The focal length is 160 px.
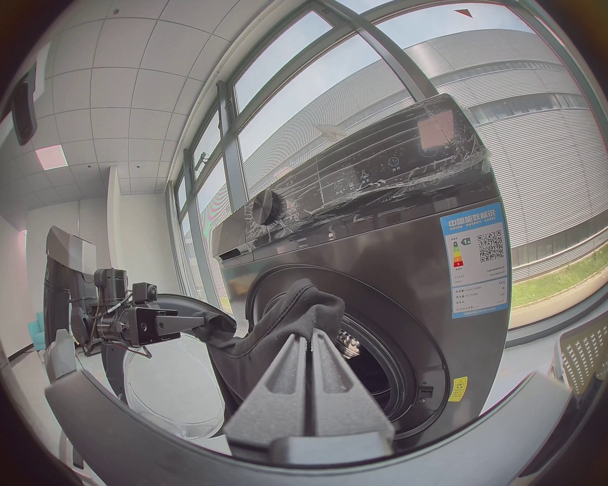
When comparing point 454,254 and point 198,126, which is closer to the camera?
point 454,254

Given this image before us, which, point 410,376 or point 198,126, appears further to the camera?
point 198,126

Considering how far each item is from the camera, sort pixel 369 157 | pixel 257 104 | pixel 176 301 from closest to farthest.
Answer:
pixel 369 157 < pixel 176 301 < pixel 257 104

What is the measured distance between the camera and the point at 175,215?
2967mm

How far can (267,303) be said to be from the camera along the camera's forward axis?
33.7 cm

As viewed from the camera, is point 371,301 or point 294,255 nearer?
point 371,301

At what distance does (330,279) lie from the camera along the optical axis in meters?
0.225

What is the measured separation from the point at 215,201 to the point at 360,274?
217.3 centimetres

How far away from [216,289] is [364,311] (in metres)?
2.547

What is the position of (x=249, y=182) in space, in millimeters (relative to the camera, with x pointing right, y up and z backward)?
(-500, 548, -1409)

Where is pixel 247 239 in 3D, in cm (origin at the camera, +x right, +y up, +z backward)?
(-11.3, 0.7, -31.4)

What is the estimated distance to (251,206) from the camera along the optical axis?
0.314 m

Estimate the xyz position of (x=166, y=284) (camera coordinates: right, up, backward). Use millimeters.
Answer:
(-2889, -885, -2765)

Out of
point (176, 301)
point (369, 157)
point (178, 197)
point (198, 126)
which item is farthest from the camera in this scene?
point (178, 197)

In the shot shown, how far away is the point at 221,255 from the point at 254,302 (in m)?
0.155

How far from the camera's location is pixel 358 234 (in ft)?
0.613

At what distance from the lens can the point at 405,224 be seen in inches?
6.03

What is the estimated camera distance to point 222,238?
40.1cm

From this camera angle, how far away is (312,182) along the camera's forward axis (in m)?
0.215

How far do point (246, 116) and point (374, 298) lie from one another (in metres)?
1.788

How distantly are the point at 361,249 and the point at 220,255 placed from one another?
0.376m

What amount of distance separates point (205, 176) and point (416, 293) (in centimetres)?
257.4

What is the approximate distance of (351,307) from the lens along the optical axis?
0.215 meters
